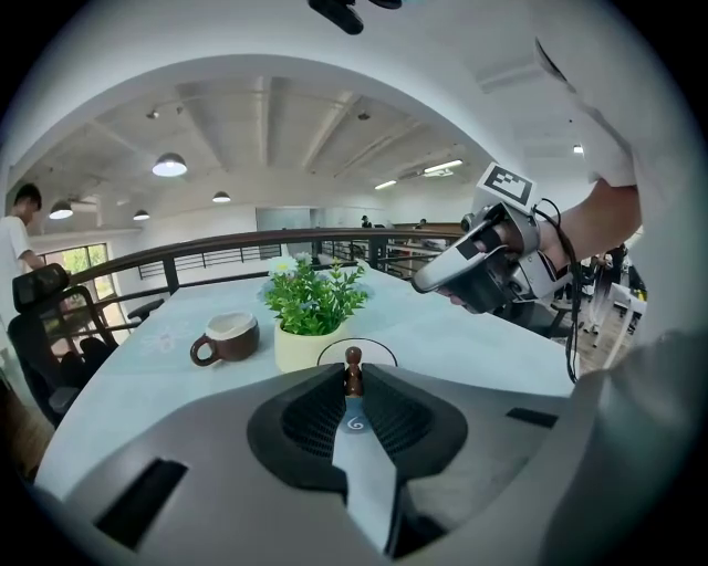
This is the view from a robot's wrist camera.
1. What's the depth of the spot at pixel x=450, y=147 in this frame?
About 3.31 m.
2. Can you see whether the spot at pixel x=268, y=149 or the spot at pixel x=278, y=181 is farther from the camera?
The spot at pixel x=278, y=181 is farther.
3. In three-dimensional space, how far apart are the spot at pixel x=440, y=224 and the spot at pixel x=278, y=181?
~6.02 m
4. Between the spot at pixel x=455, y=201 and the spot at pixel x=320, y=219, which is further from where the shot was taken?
I'd go with the spot at pixel x=320, y=219.
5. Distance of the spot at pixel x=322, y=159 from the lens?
Approximately 4.85 m.
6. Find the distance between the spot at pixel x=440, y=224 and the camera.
Close to 5.26 m.
